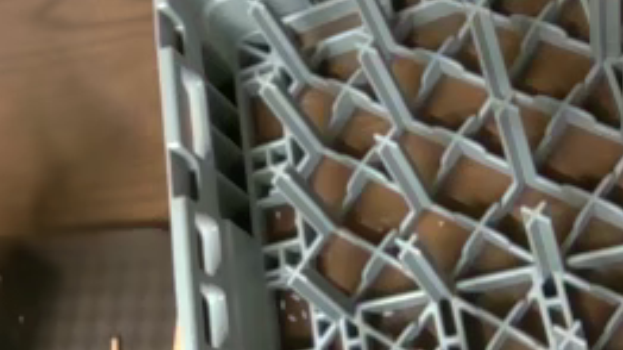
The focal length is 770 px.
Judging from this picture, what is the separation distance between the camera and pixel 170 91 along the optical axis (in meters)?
0.424

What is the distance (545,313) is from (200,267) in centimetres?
16.9

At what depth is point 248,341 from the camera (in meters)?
0.407

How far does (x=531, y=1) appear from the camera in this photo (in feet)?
1.554

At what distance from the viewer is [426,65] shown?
1.553ft

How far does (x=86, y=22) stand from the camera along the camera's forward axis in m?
0.615

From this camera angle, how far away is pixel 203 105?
0.452 metres

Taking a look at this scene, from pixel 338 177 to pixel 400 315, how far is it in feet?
0.306

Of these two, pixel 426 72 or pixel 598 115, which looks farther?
pixel 426 72

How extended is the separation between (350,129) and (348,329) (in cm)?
12.5

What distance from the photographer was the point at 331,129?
1.577 feet

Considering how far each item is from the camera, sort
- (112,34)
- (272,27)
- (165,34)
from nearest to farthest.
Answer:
(165,34) < (272,27) < (112,34)

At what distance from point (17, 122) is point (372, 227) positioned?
31.5cm

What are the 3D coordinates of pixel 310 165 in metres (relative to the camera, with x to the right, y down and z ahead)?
(-0.003, -0.005, 0.475)

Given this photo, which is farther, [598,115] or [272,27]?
[272,27]

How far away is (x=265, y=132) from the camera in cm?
50.1

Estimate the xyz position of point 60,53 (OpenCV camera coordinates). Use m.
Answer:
(-0.204, -0.099, 0.613)

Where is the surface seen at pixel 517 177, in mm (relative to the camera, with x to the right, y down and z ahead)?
(101, 3, 418)

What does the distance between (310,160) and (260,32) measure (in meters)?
0.101

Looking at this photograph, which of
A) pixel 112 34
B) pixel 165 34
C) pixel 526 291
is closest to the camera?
pixel 526 291

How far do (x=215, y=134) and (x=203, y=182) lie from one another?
0.046 metres

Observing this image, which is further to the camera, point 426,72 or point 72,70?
point 72,70

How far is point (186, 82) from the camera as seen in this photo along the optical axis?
44.5cm
